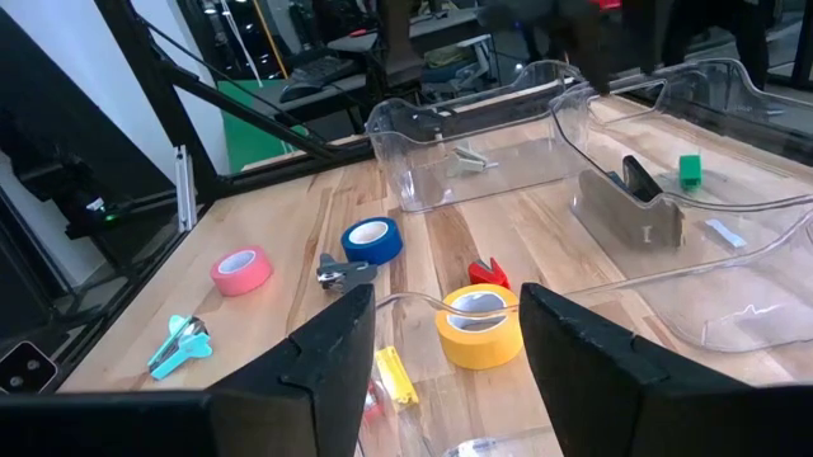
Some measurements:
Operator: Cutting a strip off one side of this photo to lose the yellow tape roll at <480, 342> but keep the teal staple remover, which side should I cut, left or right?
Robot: right
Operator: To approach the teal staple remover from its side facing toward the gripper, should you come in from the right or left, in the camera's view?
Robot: right
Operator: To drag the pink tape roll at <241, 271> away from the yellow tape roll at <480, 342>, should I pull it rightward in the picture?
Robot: no
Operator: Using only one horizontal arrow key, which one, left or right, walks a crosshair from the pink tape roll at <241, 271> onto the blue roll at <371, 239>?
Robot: right
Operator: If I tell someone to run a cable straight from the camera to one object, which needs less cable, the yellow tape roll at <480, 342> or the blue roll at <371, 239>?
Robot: the yellow tape roll
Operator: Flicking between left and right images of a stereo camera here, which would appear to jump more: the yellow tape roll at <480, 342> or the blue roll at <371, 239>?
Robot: the yellow tape roll
